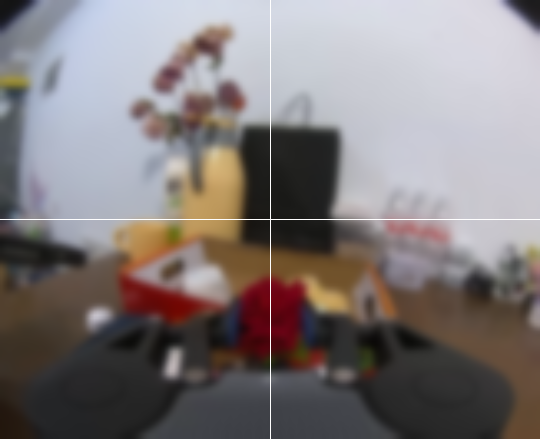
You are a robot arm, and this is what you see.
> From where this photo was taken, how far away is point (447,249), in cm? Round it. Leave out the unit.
54
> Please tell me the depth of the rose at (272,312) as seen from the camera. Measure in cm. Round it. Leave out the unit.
12
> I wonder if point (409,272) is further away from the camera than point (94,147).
no
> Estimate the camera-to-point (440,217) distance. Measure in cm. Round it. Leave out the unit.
53
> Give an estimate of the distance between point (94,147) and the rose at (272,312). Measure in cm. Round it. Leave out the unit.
128
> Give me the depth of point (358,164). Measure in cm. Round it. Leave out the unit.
62
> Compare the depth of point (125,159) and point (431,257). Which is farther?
point (125,159)
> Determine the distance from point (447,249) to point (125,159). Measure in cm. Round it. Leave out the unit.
117
